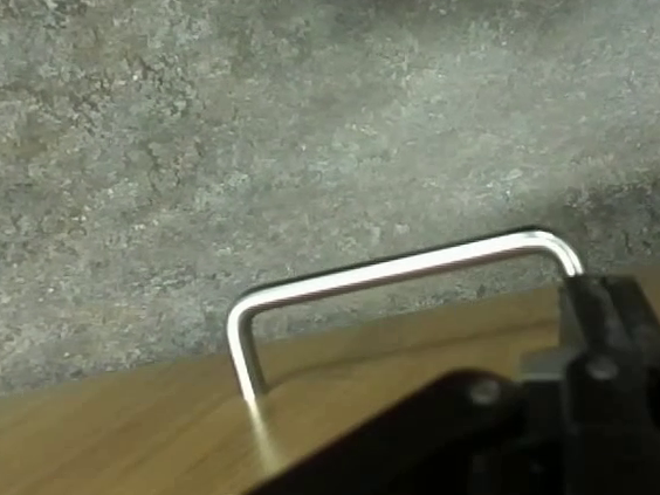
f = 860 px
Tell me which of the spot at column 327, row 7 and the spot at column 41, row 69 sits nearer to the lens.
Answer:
spot at column 327, row 7
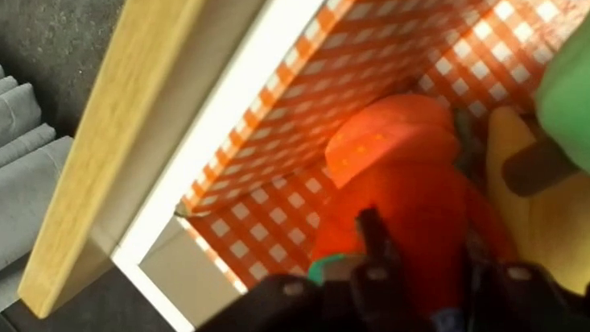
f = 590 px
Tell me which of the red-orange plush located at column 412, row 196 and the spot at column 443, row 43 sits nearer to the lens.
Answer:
red-orange plush located at column 412, row 196
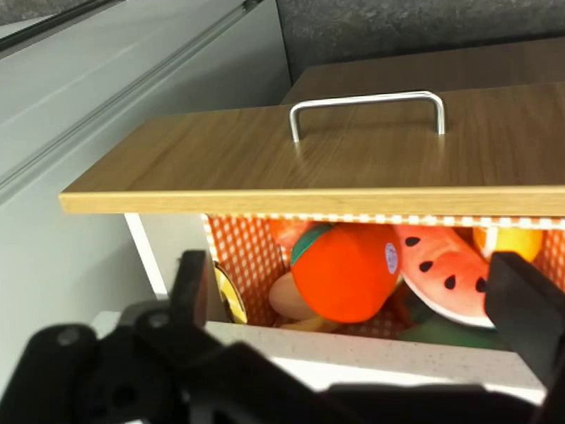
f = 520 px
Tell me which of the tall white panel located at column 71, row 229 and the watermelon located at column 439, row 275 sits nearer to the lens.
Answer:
watermelon
